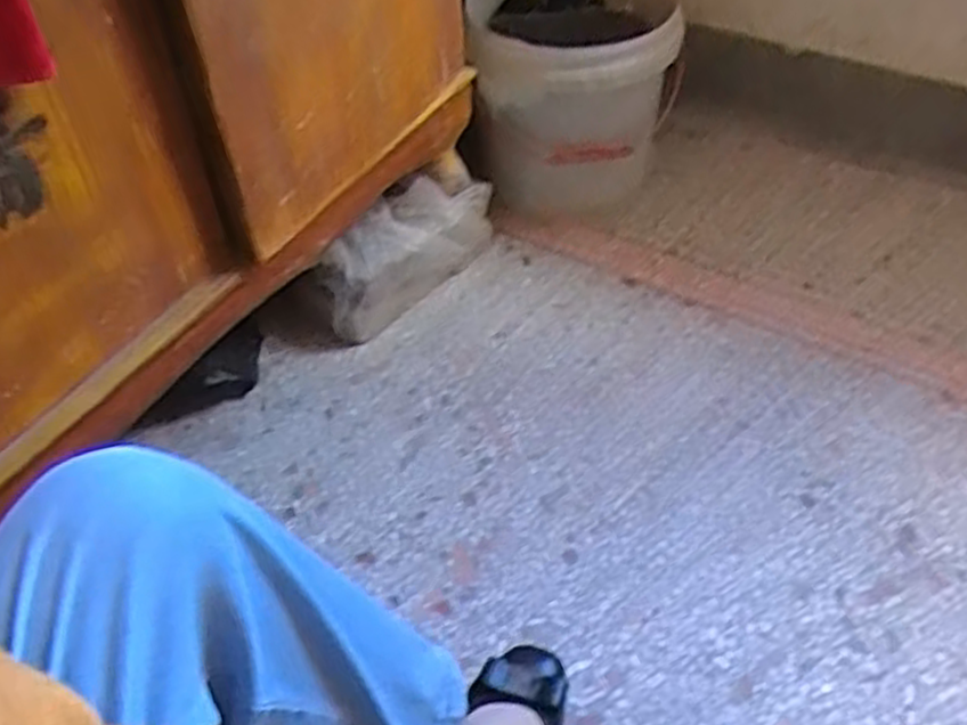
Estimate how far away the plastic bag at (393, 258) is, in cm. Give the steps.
Edges: (322, 309), (489, 183)
Actual size ≈ 25.4 cm
Size in the image = √((489 - 322)² + (309 - 183)²) = 209 px
Focal length ≈ 880 px
Distance = focal length · actual size / size in the image = 880 · 25.4 / 209 = 106.9 cm
